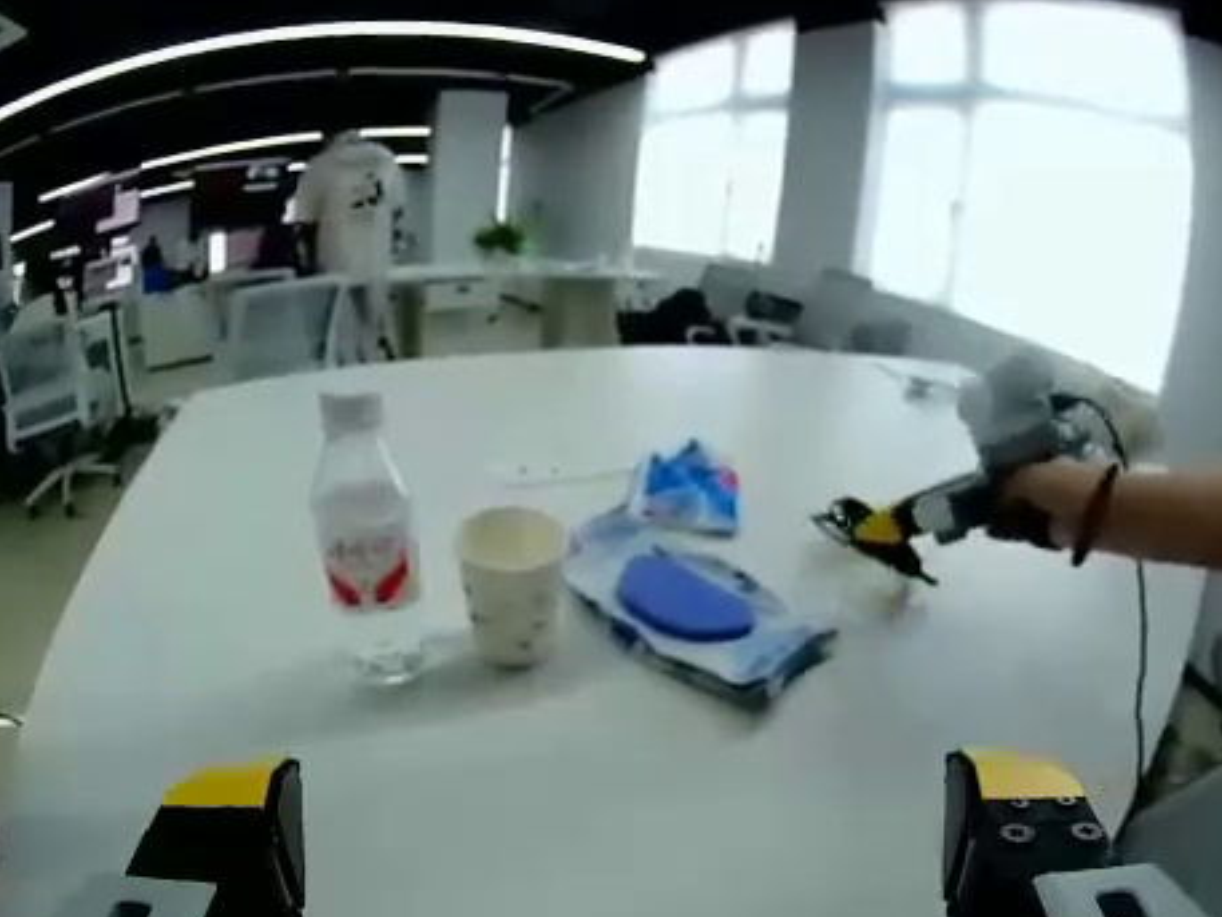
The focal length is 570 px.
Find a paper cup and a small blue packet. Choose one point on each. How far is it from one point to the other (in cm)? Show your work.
Paper cup: pixel (509, 546), depth ≈ 33.9 cm
Small blue packet: pixel (688, 490), depth ≈ 51.8 cm
Gap across the image ≈ 14.3 cm
Depth gap = 51.8 - 33.9 = 17.9 cm
Total distance = sqrt(gap across the image^2 + depth gap^2) = sqrt(14.3^2 + 17.9^2) = 22.9 cm
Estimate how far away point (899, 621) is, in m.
0.411
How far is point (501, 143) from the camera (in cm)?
482.2
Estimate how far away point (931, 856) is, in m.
0.227
